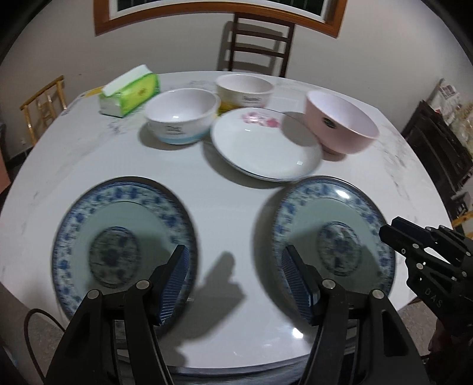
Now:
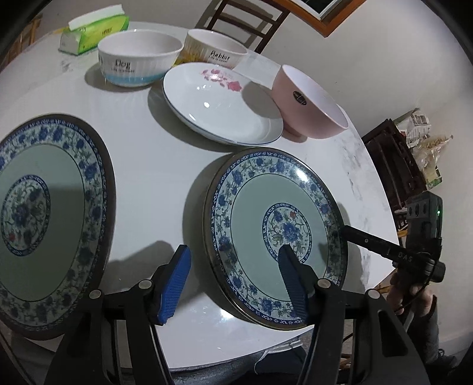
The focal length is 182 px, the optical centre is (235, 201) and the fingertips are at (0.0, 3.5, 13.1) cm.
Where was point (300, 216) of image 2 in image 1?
[349, 230]
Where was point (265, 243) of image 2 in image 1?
[320, 258]
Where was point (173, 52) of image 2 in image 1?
[212, 108]
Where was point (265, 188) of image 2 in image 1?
[314, 212]
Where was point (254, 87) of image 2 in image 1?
[288, 120]
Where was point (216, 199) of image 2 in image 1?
[274, 229]
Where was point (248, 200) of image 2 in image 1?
[302, 225]
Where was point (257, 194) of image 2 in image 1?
[308, 218]
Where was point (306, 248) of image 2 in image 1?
[356, 257]
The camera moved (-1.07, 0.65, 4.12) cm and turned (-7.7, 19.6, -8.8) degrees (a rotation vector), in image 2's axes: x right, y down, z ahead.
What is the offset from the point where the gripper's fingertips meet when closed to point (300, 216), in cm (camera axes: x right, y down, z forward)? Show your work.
In image 1: (349, 230)
Lens distortion: too large to triangulate
Depth by eye ≈ 21.0 cm
Right of the camera ≈ 7.9 cm
Down from the camera ≈ 1.8 cm
From the fingertips = (right, down, depth) − fingertips = (7.9, 1.8, 21.0) − (0.0, 3.5, 13.1) = (7.9, -1.7, 7.9) cm
Between the fingers? no
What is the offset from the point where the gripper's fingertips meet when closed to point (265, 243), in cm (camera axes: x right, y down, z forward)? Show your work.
In image 1: (320, 258)
Lens distortion: too large to triangulate
Depth by eye ≈ 17.2 cm
Right of the camera = (x − centre x) × depth ÷ focal length = (265 − 235) × 17.2 ÷ 182 = 2.8 cm
Down from the camera = (y − centre y) × depth ÷ focal length = (243 − 201) × 17.2 ÷ 182 = 4.0 cm
From the fingertips = (right, down, depth) − fingertips = (2.8, 4.0, 17.2) − (0.0, 3.5, 13.1) = (2.8, 0.5, 4.1) cm
Between the fingers? no
